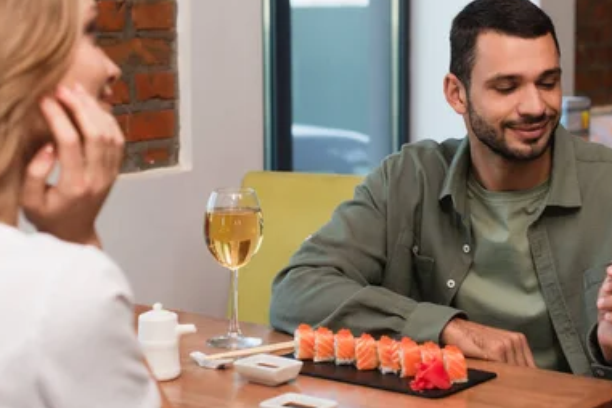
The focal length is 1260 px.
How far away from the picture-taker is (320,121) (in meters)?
3.69

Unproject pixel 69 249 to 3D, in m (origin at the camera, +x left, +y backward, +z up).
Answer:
(0.20, -1.10, -0.04)

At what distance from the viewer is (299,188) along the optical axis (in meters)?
2.59

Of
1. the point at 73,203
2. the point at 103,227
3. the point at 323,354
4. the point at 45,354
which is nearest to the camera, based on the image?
the point at 45,354

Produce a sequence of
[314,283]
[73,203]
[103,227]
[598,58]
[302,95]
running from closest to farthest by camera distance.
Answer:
[73,203] < [314,283] < [103,227] < [302,95] < [598,58]

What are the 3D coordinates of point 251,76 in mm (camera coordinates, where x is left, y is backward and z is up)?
(128, -2970, 301)

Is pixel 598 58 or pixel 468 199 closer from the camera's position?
pixel 468 199

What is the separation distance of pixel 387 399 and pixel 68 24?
0.66 m

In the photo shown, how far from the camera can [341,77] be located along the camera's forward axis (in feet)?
12.4

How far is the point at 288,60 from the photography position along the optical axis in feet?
11.4

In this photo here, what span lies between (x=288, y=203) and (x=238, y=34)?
1.74 ft

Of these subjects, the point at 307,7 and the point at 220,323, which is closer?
the point at 220,323

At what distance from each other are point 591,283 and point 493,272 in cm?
17

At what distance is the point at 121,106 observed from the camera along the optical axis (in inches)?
107

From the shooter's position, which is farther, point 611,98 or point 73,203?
point 611,98

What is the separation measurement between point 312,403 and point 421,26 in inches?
108

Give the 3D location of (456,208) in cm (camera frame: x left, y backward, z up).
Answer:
(-26, -216, -1)

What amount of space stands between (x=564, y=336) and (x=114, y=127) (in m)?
1.02

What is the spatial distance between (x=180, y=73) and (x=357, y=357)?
4.16 feet

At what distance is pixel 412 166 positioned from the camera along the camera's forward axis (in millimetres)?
2243

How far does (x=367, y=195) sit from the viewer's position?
7.35 feet

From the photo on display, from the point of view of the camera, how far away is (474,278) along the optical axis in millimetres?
2135

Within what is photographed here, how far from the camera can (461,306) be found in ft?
7.00
